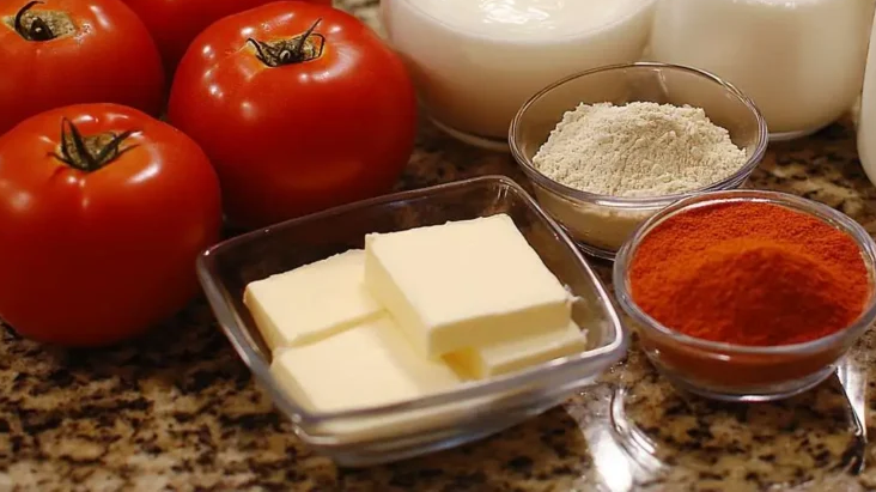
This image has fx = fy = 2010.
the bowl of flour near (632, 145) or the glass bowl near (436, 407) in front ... the glass bowl
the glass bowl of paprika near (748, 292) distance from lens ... 21.8 inches
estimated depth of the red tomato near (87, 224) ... 22.1 inches
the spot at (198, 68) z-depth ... 24.5 inches
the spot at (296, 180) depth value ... 24.2 inches
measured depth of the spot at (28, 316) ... 22.6 inches
